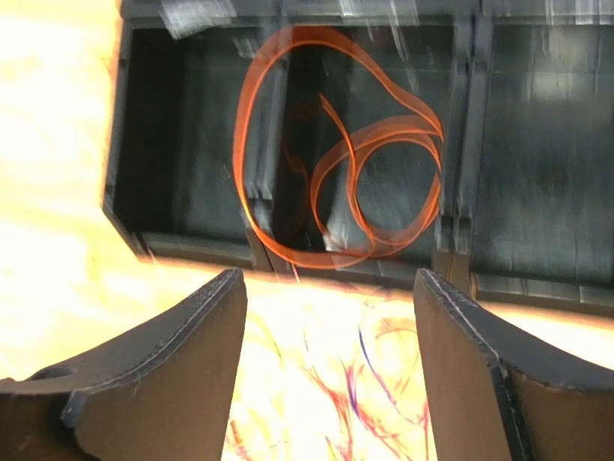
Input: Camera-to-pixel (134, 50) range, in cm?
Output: 36.4 cm
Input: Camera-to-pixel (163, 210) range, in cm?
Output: 39.6 cm
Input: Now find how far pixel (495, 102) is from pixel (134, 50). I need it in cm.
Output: 26.5 cm
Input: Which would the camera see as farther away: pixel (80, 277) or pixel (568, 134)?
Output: pixel (80, 277)
